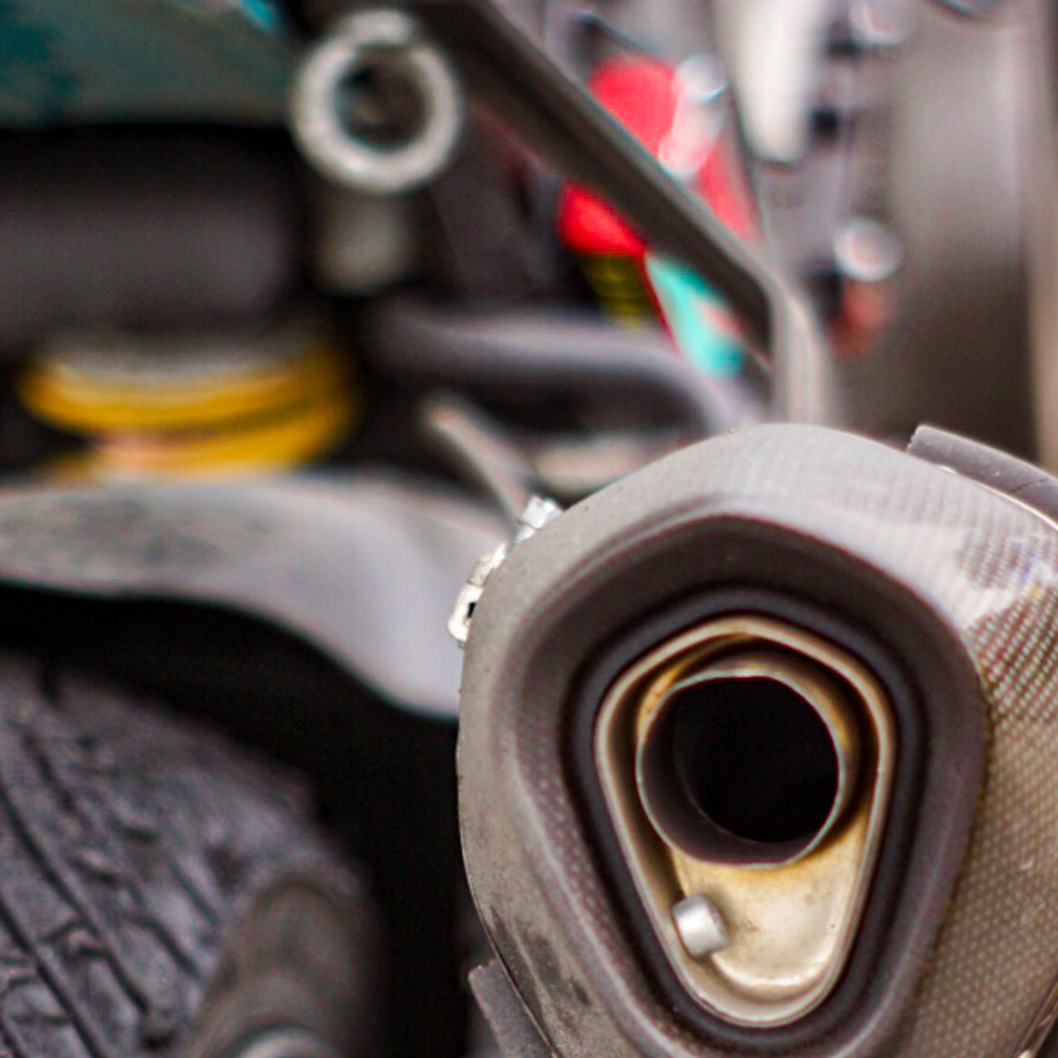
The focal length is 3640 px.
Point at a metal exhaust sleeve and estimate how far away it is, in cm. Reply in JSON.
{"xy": [876, 915], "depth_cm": 59.7}
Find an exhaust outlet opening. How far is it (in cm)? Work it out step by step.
Position in the image: (751, 807)
Endpoints: (732, 616), (765, 1024)
Size in pixels = √((765 − 732)² + (1024 − 616)²) = 409 px
Physical size ≈ 6.8 cm
Depth = focal length × physical size / size in pixels = 3640 × 6.8 / 409 = 60.5 cm
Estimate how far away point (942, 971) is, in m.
0.595
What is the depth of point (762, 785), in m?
0.629
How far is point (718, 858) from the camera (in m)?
0.608
